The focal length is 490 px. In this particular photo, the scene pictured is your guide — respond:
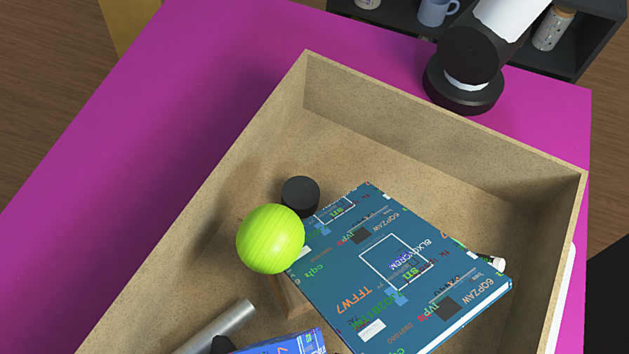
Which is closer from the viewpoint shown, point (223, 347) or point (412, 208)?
point (223, 347)

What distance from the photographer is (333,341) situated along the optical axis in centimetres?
58.8

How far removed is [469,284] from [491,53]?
0.361 meters

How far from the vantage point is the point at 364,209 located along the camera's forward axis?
0.588 metres

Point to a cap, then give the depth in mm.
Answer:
(300, 195), 655 mm

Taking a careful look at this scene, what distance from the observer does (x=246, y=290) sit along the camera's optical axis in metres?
0.612

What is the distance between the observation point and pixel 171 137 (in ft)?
2.377

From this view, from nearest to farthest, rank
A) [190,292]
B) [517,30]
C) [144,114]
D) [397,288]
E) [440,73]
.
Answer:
[397,288] < [190,292] < [517,30] < [144,114] < [440,73]

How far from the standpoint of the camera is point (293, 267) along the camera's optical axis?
1.789ft

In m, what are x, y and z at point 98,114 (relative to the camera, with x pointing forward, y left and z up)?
(0.735, 0.327, 0.095)

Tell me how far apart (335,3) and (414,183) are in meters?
1.003

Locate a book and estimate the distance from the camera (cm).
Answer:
(389, 275), 49.8 cm

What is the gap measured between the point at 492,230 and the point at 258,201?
1.088ft

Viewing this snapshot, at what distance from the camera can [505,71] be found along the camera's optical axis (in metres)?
0.854

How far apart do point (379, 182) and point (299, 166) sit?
120 mm

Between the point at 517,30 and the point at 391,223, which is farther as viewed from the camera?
the point at 517,30

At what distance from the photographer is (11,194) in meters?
1.610

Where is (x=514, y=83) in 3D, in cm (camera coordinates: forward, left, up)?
(84.1, -34.6, 16.2)

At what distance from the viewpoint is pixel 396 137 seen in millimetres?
718
